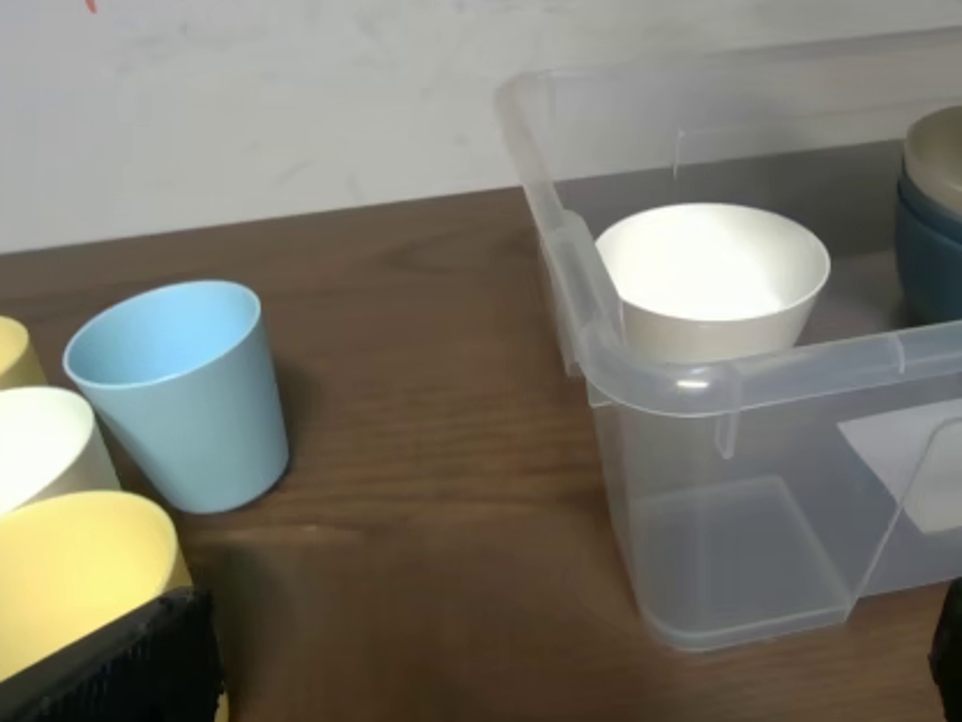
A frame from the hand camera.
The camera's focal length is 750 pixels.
Suppose another picture is butted against this photo's right edge. Is the white cup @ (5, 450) nearer that shared border than the opposite edge?
1: yes 2: no
Answer: 2
To move the white cup farther from the frame's centre, would a left or right pan of the camera help?
1: left 2: right
Answer: 2
